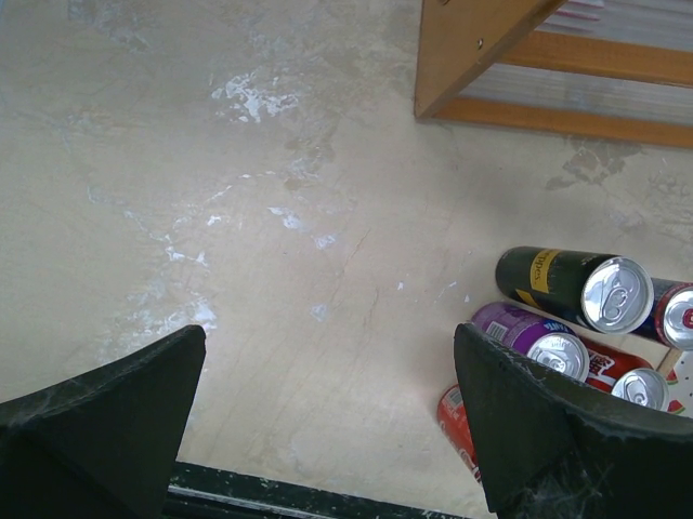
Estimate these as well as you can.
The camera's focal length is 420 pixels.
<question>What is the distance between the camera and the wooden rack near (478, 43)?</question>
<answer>Maybe 258 mm.</answer>
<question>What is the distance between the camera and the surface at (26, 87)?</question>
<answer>Maybe 368 mm.</answer>
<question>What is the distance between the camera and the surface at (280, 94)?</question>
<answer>Maybe 394 mm.</answer>
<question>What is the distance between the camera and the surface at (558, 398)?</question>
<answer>Maybe 81 mm.</answer>
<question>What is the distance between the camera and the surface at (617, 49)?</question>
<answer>Maybe 260 mm.</answer>
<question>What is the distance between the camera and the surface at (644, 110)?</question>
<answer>Maybe 438 mm.</answer>
